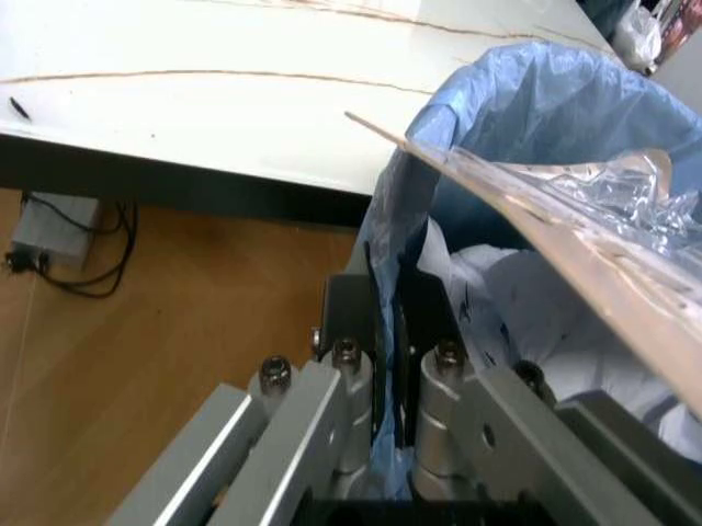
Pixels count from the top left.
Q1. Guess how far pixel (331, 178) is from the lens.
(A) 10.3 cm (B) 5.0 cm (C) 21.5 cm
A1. (C)

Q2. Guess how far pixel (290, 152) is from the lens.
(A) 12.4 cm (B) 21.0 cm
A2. (B)

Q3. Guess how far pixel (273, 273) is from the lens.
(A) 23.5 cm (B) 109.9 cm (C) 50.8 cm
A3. (B)

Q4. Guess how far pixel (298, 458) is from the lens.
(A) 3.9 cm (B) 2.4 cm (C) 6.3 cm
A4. (C)

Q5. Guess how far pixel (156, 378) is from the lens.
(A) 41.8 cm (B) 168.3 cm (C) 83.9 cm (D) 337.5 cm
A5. (C)

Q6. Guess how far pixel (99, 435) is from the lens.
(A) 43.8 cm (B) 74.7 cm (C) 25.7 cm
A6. (B)

